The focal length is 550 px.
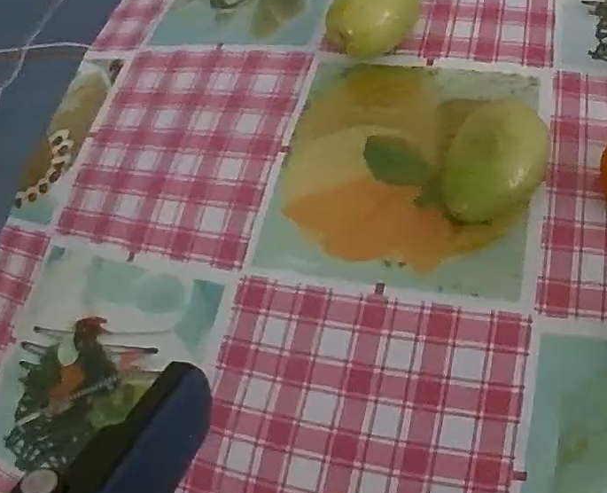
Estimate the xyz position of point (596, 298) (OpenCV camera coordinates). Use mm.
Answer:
(112, 22, 188)

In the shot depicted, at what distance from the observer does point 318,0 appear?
0.292 m

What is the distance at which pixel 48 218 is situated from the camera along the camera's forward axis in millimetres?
285

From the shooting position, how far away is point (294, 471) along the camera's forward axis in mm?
193

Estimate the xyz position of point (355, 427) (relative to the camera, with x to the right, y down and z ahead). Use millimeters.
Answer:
(17, 67, 195)

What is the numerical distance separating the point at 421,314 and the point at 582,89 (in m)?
0.132

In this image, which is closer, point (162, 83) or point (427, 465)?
point (427, 465)

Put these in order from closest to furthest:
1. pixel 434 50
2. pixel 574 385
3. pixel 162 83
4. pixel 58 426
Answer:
pixel 574 385, pixel 58 426, pixel 434 50, pixel 162 83

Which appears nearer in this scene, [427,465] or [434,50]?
[427,465]

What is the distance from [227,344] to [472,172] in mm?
121

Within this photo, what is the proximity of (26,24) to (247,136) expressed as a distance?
0.270 metres

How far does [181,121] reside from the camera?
0.926ft

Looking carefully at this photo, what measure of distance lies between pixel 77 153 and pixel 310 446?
210 millimetres

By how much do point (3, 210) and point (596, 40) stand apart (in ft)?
1.151

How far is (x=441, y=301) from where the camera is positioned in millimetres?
205

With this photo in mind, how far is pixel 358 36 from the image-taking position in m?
0.241

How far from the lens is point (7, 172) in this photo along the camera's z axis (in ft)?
1.025

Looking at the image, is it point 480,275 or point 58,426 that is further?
point 58,426

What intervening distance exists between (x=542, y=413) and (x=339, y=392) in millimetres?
76

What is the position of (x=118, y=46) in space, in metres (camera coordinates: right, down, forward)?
(-0.127, -0.125, 0.327)

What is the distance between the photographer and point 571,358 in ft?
0.596

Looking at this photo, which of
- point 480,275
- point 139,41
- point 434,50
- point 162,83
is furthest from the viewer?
point 139,41

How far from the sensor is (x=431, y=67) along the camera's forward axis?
25.2 centimetres
